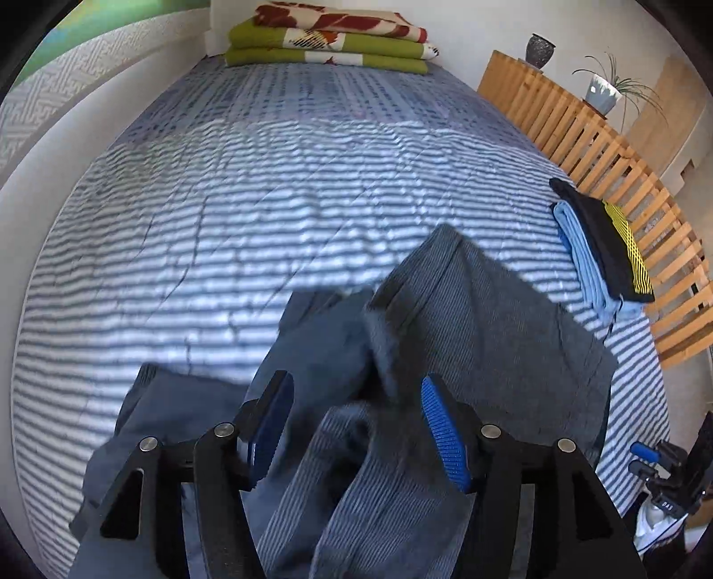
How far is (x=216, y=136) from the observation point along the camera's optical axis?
44.8cm

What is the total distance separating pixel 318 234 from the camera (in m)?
0.359

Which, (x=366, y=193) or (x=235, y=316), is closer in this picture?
(x=235, y=316)

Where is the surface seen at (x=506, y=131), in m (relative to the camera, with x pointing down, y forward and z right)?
(-0.652, 0.787, 0.580)

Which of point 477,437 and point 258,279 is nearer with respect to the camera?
point 477,437

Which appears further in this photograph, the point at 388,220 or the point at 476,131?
the point at 476,131

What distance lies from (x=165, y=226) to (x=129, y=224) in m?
0.088

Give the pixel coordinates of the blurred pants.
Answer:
[490, 321]

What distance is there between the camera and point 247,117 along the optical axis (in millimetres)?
538

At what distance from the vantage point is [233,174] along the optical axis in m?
0.395

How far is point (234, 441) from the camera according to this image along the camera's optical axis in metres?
0.067

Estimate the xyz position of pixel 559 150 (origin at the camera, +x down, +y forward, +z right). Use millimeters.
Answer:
(-574, 709, 776)

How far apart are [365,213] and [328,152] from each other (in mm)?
171

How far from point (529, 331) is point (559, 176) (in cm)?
72.1

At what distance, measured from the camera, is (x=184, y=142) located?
43.8 cm

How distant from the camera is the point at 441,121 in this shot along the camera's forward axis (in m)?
0.691

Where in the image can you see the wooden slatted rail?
[624, 177]

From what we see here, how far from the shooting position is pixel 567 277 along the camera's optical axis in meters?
0.414

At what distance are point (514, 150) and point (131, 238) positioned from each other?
3.262ft
